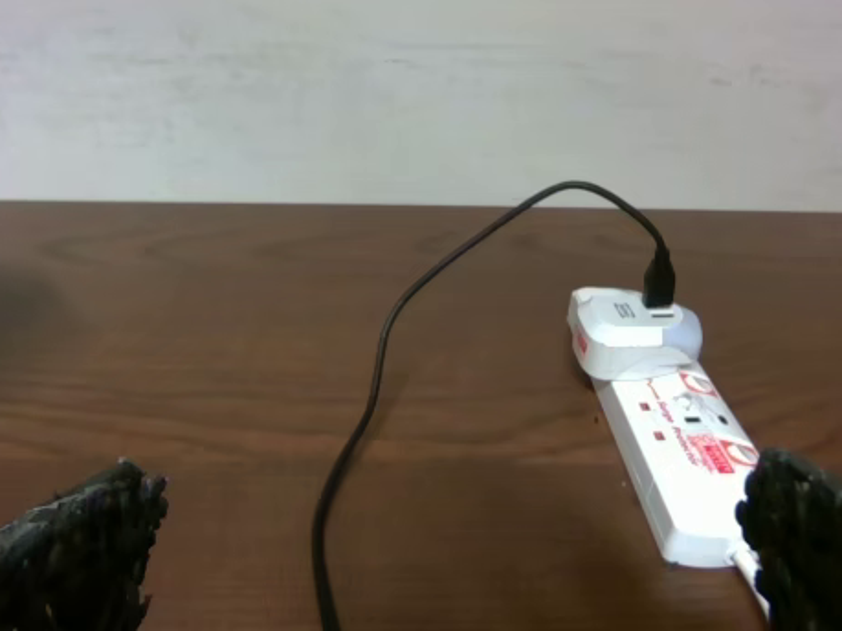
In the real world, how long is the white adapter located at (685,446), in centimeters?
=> 15.4
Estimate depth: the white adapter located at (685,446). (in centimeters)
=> 29.8
